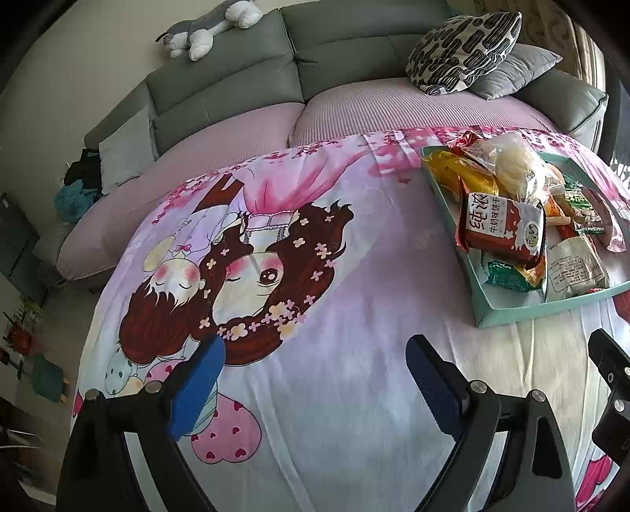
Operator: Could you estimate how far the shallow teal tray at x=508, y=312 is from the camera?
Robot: 0.123 m
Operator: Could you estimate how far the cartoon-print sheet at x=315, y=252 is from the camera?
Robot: 0.235 m
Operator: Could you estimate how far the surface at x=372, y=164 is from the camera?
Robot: 0.305 m
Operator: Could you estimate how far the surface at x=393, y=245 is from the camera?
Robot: 0.215 m
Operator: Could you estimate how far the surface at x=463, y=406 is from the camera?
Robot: 0.058 m
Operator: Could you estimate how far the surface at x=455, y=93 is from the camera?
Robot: 0.406 m
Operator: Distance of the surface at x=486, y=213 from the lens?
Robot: 0.136 m
